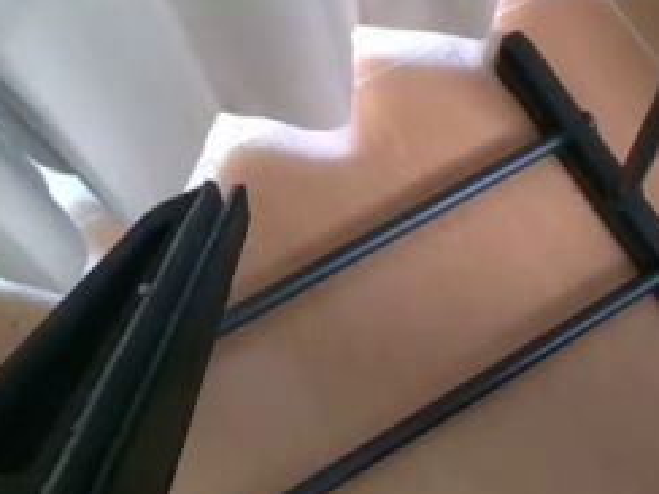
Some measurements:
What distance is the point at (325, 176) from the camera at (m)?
About 0.881 m from the camera.
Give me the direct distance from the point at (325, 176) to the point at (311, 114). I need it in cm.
About 7.7 cm, straight-line.
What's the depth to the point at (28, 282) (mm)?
The depth is 825 mm.
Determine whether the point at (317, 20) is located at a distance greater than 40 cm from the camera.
Yes.
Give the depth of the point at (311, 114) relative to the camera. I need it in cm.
It's 82.7 cm away.
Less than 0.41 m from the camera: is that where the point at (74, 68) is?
No.
